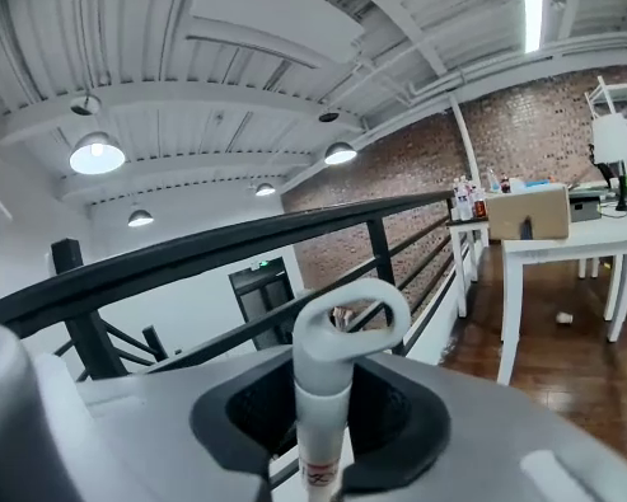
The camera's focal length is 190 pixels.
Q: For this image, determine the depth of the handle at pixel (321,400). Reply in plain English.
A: It's about 0.07 meters away.
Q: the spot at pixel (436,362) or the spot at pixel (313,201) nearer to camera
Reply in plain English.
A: The spot at pixel (436,362) is in front.
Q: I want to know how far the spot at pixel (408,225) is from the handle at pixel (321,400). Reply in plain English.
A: Roughly 3.98 meters.
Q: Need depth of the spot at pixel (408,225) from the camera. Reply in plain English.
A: About 3.53 meters.
